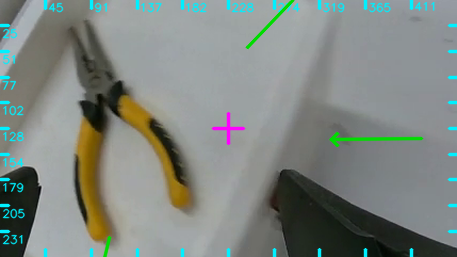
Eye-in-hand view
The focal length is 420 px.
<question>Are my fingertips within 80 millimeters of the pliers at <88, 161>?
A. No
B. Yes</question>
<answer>A</answer>
